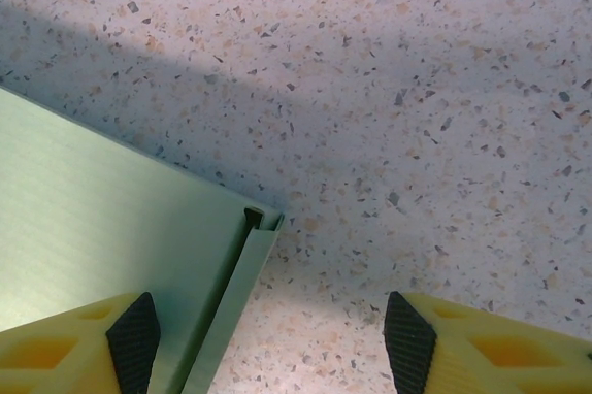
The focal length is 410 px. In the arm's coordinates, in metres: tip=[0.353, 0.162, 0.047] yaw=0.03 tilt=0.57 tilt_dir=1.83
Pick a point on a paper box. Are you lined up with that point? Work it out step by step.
Paper box: pixel (56, 210)
Going straight down, the gripper lands at: (286, 281)
Gap right in the picture ≈ -0.054 m
Gap up in the picture ≈ 0.024 m
Picture right, in the arm's axes = (cos(yaw), sin(yaw)) = (cos(0.03), sin(0.03)) = (1.000, 0.030)
Picture up, in the arm's axes = (-sin(yaw), cos(yaw)) = (-0.030, 1.000)
Move = gap right · picture right + gap up · picture up = -0.054 · (1.000, 0.030) + 0.024 · (-0.030, 1.000) = (-0.055, 0.022) m
New position = tip + move = (0.353, 0.162) + (-0.055, 0.022) = (0.298, 0.184) m
Length of the move = √((-0.055)² + 0.022²) = 0.059 m
Lined up (within 0.02 m)? 0.059 ≥ 0.02, so no
